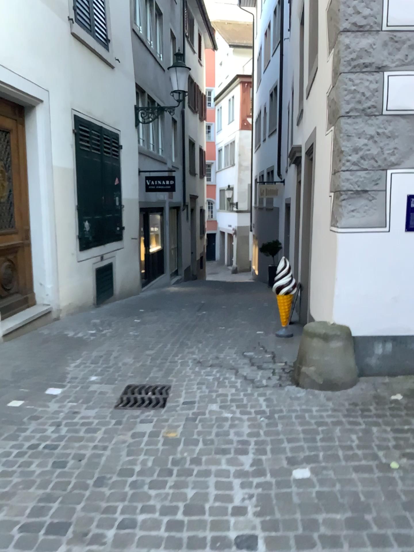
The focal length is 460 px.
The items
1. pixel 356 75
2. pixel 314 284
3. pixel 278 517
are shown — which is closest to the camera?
pixel 278 517

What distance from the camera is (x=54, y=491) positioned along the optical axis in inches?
88.3

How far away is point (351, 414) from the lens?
9.90 ft

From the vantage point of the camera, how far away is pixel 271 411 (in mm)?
3121

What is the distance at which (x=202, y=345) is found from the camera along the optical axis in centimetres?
492

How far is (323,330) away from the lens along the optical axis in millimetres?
3590

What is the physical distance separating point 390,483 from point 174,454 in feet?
3.71

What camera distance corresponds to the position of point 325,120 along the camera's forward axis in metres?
4.11

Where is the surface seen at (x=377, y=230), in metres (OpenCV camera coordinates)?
(1.32, -0.30, 3.55)

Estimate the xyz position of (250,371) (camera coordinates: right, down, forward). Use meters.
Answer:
(0.39, 0.88, 4.04)

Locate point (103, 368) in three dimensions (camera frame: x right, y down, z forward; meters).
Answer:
(-0.93, 0.90, 4.19)

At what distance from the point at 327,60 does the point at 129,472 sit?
11.7 ft

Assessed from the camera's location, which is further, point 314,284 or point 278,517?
point 314,284

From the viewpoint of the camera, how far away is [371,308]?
361 centimetres

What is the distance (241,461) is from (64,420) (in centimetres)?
128

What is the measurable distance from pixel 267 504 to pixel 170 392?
1624mm

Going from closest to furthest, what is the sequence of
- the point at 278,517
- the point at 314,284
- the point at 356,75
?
1. the point at 278,517
2. the point at 356,75
3. the point at 314,284

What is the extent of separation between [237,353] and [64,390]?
1714mm

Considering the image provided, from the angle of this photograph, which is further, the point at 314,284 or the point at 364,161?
the point at 314,284

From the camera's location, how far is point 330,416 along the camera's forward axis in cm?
300

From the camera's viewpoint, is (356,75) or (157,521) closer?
(157,521)

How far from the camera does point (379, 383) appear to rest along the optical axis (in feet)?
11.6

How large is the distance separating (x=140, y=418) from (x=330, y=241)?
1.97m
